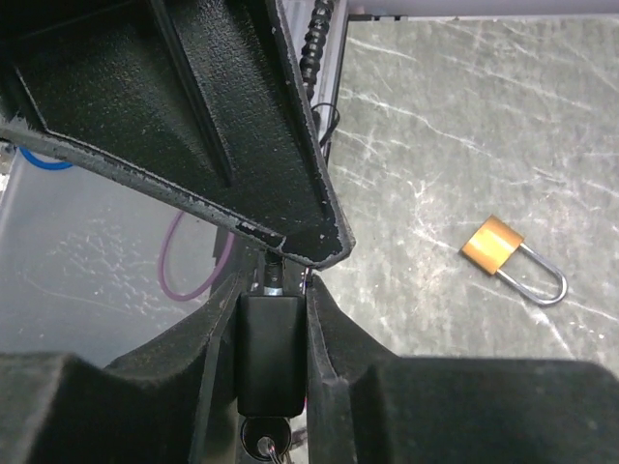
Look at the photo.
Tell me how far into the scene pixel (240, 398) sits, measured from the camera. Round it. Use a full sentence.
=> Looking through the camera, pixel (240, 398) is about 0.11 meters away.
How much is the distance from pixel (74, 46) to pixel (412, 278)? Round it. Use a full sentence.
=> A string stretched from pixel (74, 46) to pixel (412, 278) would measure 0.46 meters.
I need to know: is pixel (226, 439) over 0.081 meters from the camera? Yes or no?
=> Yes
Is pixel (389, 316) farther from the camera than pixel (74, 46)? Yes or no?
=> Yes
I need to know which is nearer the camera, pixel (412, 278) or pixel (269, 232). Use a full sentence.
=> Of pixel (412, 278) and pixel (269, 232), the shallower in depth is pixel (269, 232).
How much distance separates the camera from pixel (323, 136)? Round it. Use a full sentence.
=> From the lens, pixel (323, 136) is about 0.56 meters away.
